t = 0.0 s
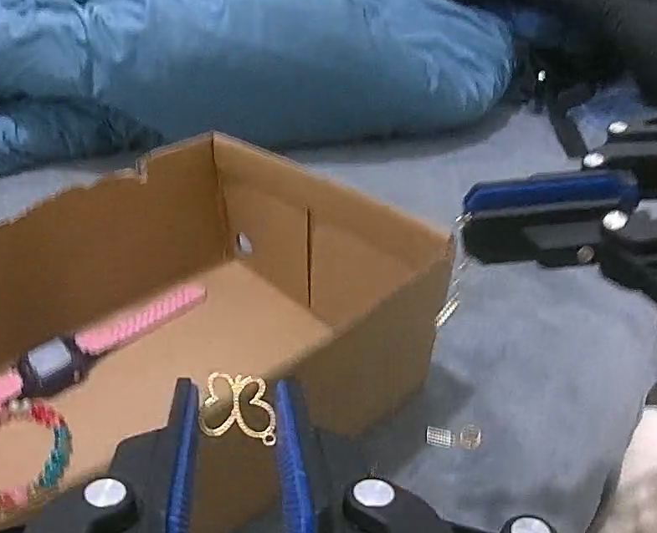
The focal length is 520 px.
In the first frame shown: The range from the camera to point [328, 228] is thirty-three centimetres.
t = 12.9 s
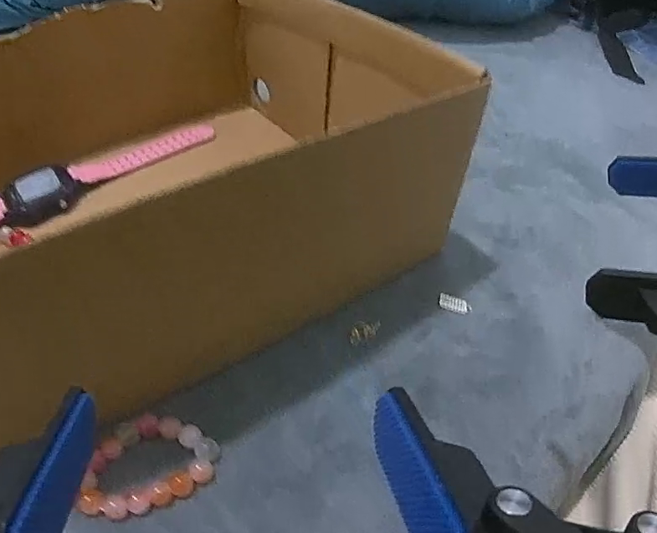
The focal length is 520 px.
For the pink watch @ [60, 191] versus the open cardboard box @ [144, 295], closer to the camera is the open cardboard box.
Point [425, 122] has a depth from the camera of twenty centimetres.
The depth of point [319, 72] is thirty centimetres.
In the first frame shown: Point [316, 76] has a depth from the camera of fifty-three centimetres.
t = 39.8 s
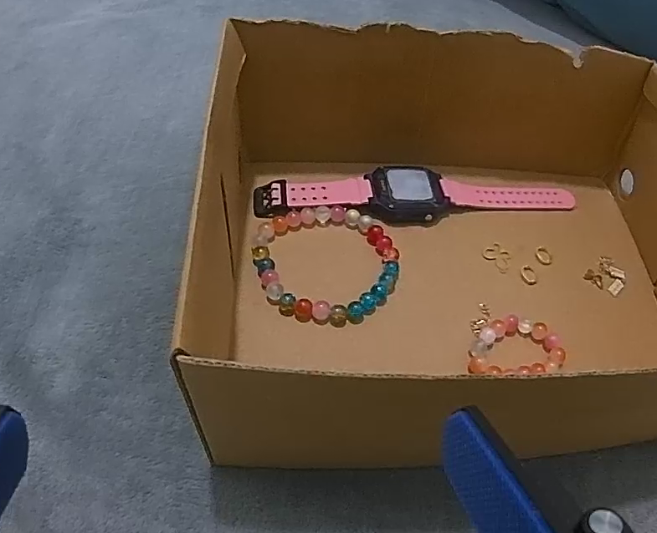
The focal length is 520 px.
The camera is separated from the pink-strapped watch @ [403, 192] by thirty-two centimetres.
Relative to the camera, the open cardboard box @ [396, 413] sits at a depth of sixteen centimetres.
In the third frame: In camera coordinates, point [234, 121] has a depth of twenty-eight centimetres.
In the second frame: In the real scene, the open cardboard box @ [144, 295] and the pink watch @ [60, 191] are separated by seventeen centimetres, point to point.
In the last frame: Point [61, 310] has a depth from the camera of twenty-six centimetres.
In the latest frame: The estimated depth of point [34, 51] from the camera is forty-three centimetres.
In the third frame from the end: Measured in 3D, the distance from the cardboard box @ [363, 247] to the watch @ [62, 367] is twenty-one centimetres.
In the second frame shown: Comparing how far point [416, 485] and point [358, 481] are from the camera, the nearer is point [416, 485].
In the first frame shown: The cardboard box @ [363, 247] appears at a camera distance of thirty-one centimetres.
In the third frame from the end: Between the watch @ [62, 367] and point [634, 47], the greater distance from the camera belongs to point [634, 47].
